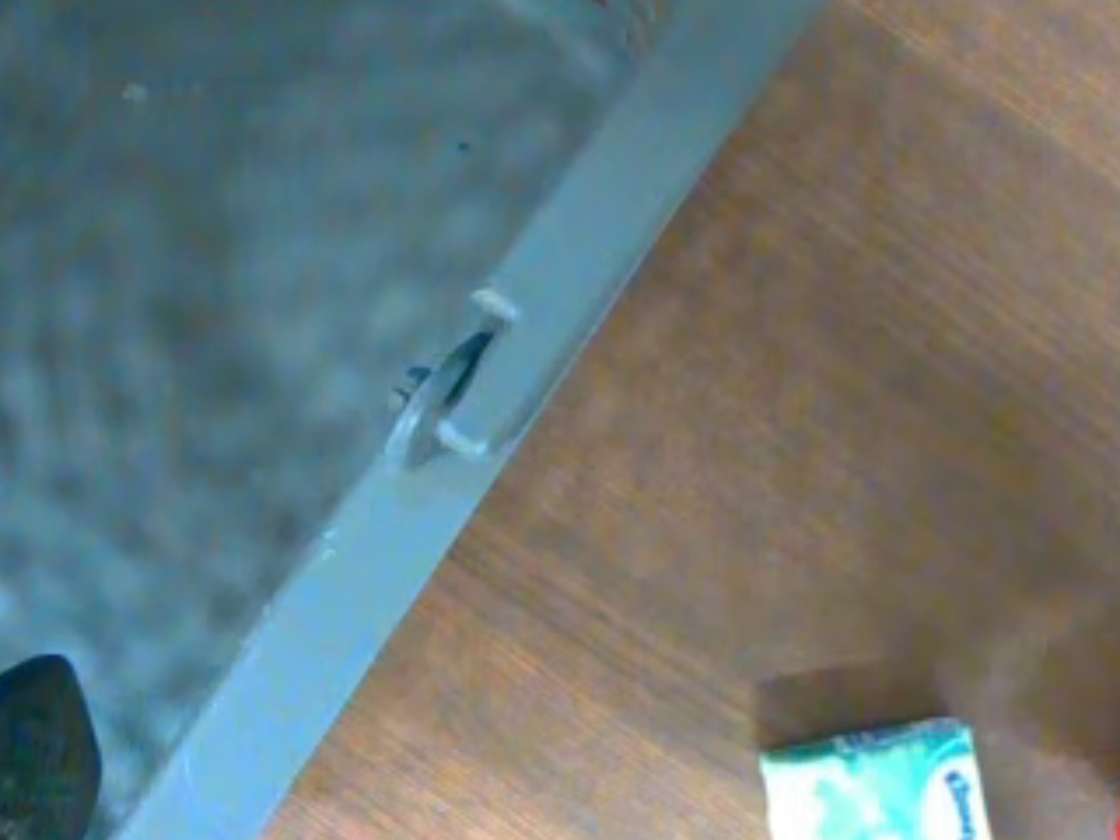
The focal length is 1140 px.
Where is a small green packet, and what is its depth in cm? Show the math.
Location: (876, 789)
Edge pixels: (775, 837), (981, 796)
Apparent size = √((981 − 775)² + (837 − 796)²) = 210 px
Actual size ≈ 7.4 cm
Depth = focal length × actual size / apparent size = 1140 × 7.4 / 210 = 40.2 cm
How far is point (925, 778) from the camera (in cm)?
39.9
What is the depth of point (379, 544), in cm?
16.3
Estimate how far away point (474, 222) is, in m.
0.413
